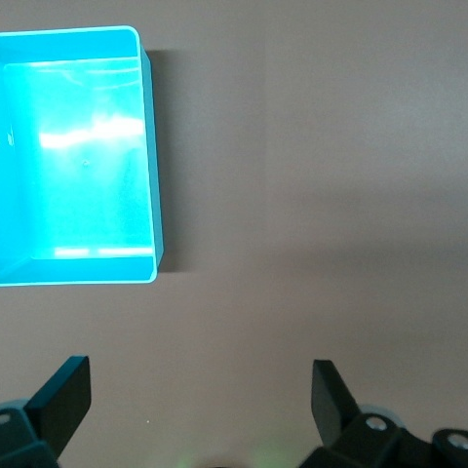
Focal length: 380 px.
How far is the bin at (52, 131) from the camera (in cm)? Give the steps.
True size ≈ 32.2 cm
Edges: (46, 31), (62, 284)
Apparent size = √((62 − 46)² + (284 − 31)²) = 254 px
Depth = focal length × true size ÷ apparent size = 380 × 32.2 ÷ 254 = 48.2 cm
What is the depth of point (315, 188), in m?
0.579
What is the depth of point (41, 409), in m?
0.115
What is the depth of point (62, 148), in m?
0.576
